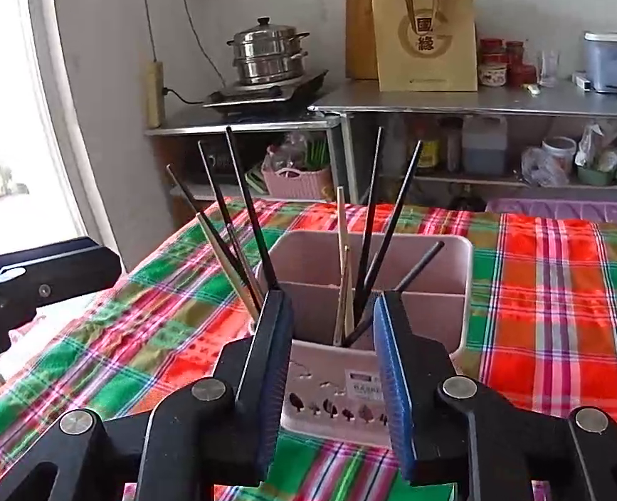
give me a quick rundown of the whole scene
A black gripper is reaching over a plaid-covered table toward a divided plastic basket with dark and light chopsticks standing in it. Behind it are metal counters with a stacked steamer pot, a printed bag, and assorted jars and containers. A bright opening is on the left.
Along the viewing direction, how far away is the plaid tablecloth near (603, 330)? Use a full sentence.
The depth of the plaid tablecloth near (603, 330) is 362 millimeters.
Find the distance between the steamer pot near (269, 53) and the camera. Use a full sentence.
The depth of the steamer pot near (269, 53) is 1323 millimeters.
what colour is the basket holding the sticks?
It's a pale, dusty pink.
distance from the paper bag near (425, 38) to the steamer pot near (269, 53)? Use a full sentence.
The segment joining the paper bag near (425, 38) and the steamer pot near (269, 53) has a length of 509 millimeters.
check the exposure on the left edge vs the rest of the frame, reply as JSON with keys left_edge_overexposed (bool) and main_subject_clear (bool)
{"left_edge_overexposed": true, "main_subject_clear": true}
